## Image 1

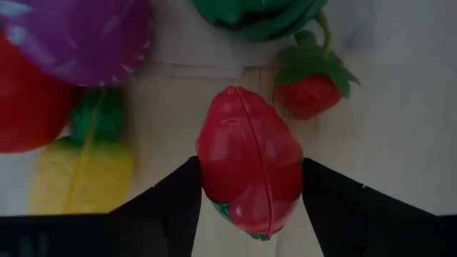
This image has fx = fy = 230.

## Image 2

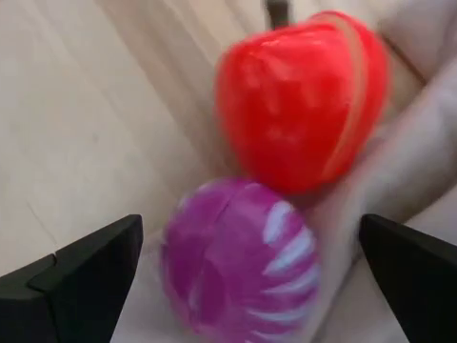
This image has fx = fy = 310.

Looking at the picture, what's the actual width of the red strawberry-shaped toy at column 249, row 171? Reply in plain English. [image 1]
About 4.3 centimeters, judging by the image.
